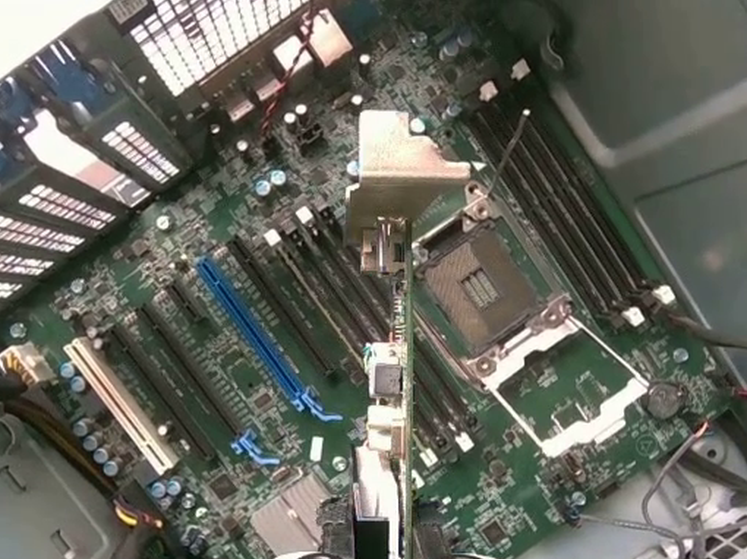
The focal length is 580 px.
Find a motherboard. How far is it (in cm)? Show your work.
Position in the image: (220, 325)
Opposite edges: (158, 505), (594, 172)
Span in the image = √((594 − 158)² + (505 − 172)²) = 549 px
Physical span ≈ 30.5 cm
Distance = focal length × physical span ÷ span in the image = 580 × 30.5 ÷ 549 = 32.2 cm
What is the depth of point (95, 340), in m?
0.31
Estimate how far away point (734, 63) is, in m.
0.21
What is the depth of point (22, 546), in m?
0.24
